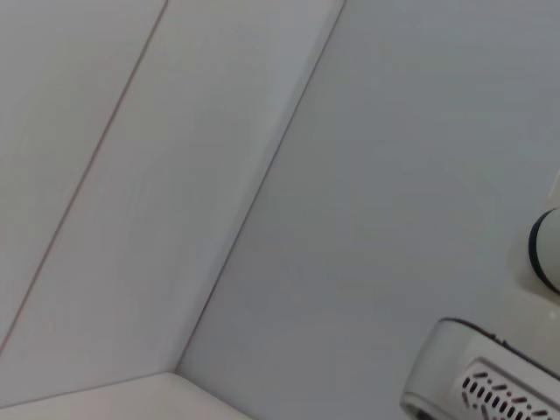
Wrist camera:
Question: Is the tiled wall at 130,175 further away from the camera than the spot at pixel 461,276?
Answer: no

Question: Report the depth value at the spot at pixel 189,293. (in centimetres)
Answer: Estimated at 75.2 cm.

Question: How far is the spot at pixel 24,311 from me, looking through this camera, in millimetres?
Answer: 472 mm, roughly.

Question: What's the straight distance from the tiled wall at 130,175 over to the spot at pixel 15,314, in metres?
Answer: Around 0.162 m.

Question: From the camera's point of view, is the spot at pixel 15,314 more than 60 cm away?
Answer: no

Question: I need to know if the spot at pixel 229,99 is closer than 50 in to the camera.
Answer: yes

